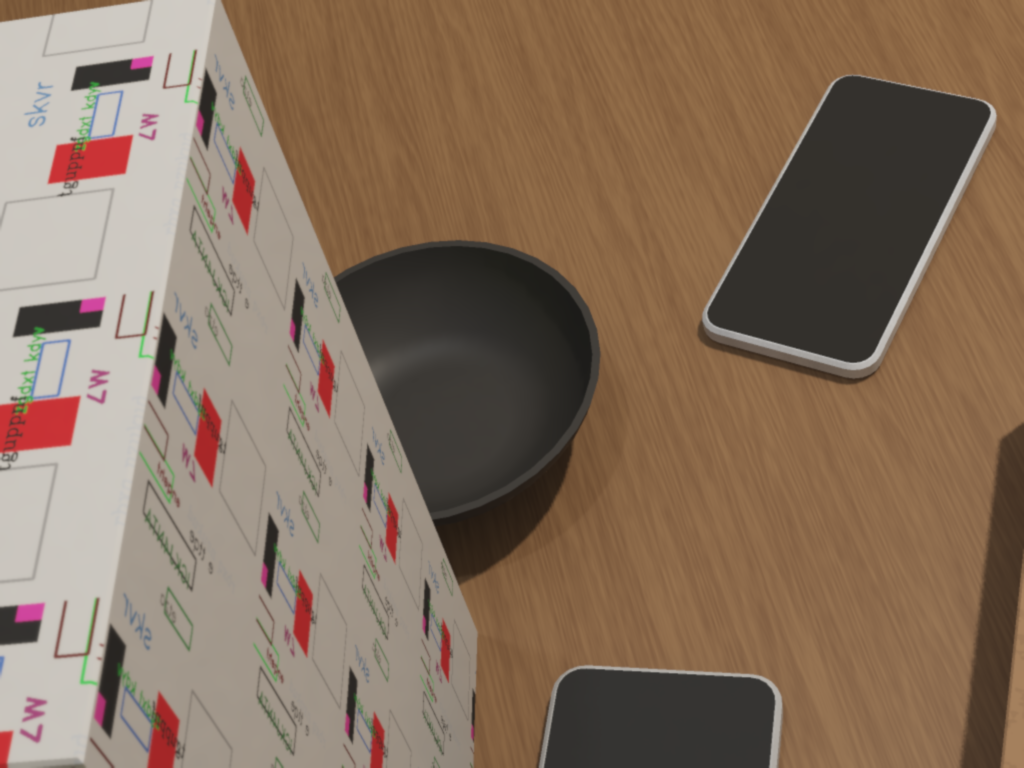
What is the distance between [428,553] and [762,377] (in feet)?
0.57

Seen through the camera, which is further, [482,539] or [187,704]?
[482,539]

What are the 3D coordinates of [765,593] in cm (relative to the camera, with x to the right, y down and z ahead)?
(8.7, 7.2, 63.8)

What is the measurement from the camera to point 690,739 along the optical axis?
600 mm

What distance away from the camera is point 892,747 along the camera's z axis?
59.4 cm

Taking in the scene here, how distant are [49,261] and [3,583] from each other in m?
0.08

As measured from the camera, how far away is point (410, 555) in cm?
55.9

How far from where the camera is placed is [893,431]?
669 millimetres

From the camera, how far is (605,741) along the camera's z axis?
60.6 centimetres

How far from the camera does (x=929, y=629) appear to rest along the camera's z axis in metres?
0.62

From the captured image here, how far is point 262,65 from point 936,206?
0.33 m

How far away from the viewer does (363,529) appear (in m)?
0.51

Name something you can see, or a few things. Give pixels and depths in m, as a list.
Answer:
- phone (850, 225): 0.722 m

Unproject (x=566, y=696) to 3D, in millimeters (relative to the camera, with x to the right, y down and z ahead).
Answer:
(18, 104, 618)

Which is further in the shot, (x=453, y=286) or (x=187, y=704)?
(x=453, y=286)

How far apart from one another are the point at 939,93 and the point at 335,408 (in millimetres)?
368

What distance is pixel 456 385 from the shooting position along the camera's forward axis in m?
0.72

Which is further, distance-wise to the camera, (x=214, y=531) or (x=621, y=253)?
(x=621, y=253)
